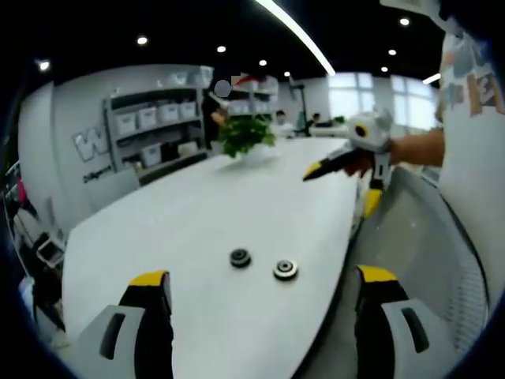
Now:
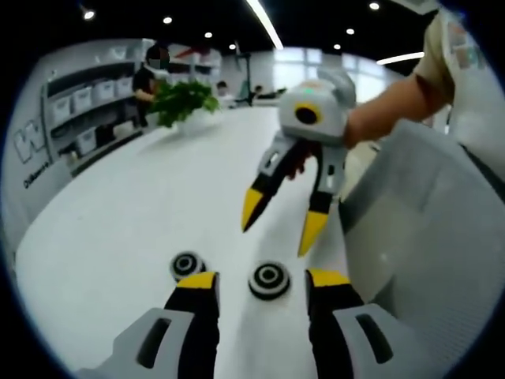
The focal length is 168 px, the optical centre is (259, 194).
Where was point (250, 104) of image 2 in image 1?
[308, 134]
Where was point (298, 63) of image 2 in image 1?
[351, 89]
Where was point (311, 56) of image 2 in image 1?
[362, 81]
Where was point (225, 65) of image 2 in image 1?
[282, 92]
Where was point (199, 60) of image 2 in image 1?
[257, 87]
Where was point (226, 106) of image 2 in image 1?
[285, 137]
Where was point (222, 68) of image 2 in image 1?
[279, 95]
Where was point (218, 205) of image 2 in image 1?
[266, 224]
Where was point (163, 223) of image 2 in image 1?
[228, 231]
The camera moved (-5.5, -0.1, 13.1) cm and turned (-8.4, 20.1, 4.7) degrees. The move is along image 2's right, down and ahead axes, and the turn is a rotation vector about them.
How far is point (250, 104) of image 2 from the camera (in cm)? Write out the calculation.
Same point in image 1: (308, 134)
Lens distortion: too large to triangulate
Depth ~ 188.6 cm
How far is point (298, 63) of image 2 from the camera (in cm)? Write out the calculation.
Same point in image 1: (351, 89)
Lens distortion: too large to triangulate
Depth ~ 360.0 cm
